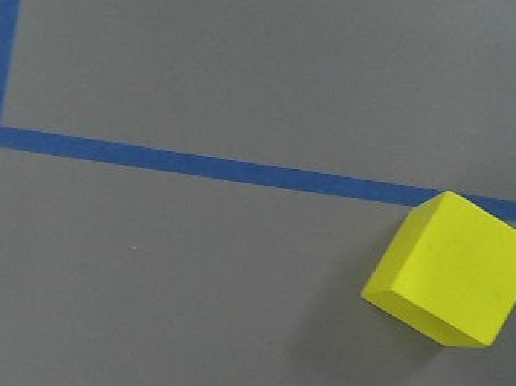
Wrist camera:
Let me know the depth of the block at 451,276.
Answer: The camera is 0.294 metres from the block at 451,276.
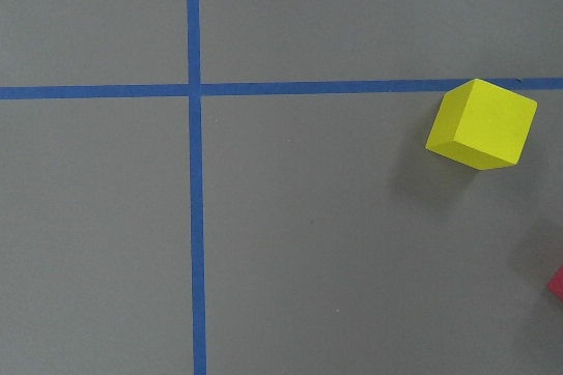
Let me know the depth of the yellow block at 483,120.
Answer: The camera is 0.343 metres from the yellow block at 483,120.
